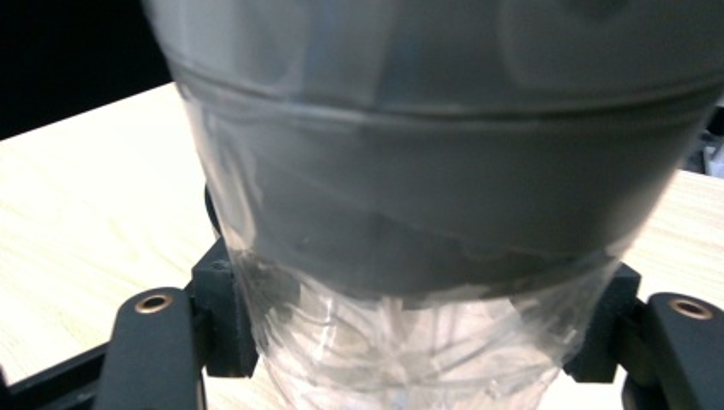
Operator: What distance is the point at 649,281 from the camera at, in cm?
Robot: 26.4 cm
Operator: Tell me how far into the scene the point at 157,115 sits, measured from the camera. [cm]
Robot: 47.6 cm
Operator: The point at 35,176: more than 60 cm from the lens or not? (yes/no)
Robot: no
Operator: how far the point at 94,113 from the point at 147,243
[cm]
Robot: 30.3 cm
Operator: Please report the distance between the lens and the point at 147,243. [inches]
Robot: 11.3 in
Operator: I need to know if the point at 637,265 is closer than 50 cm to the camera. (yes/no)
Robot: yes
